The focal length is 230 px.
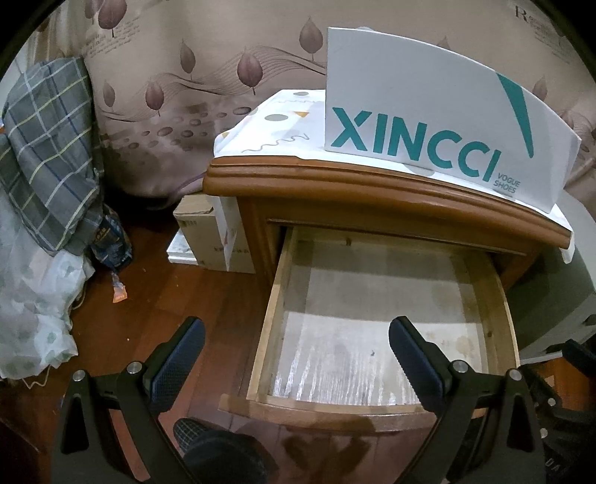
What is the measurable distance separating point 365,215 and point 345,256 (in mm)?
178

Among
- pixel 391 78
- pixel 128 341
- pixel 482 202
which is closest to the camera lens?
pixel 391 78

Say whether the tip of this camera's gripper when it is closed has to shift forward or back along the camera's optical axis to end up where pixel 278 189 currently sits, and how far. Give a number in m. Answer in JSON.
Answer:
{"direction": "forward", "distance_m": 0.052}

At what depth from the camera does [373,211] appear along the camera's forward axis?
21.4cm

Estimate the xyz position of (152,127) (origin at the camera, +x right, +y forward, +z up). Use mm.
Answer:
(-413, 489, 360)

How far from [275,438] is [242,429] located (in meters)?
0.079

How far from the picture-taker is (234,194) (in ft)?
0.630

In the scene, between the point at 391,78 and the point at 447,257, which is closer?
the point at 391,78

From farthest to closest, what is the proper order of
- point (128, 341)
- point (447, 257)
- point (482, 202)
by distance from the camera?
point (128, 341), point (447, 257), point (482, 202)

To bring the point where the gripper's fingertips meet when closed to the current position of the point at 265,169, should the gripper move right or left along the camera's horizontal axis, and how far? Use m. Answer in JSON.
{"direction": "left", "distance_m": 0.026}

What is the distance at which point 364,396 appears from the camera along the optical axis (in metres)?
0.247

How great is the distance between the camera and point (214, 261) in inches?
26.11

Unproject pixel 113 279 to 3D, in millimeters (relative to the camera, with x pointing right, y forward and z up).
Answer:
(-681, 649, -99)

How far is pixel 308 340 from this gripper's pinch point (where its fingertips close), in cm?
19.3

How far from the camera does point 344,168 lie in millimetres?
171

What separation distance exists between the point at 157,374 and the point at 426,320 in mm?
358

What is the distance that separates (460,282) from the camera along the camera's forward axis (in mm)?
347

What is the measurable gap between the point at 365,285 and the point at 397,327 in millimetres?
267

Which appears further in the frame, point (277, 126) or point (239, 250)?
point (239, 250)

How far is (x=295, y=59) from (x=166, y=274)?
751 millimetres

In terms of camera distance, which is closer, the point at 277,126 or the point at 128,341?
the point at 277,126

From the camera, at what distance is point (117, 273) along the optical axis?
0.702m

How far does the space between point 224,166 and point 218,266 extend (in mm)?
541

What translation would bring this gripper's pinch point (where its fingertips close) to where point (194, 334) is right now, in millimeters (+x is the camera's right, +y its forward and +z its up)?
(-46, -39, -1)

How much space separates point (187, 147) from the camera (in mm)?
550

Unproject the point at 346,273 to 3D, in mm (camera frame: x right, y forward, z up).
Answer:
(82, 372, -33)

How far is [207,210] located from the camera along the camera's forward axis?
535 mm
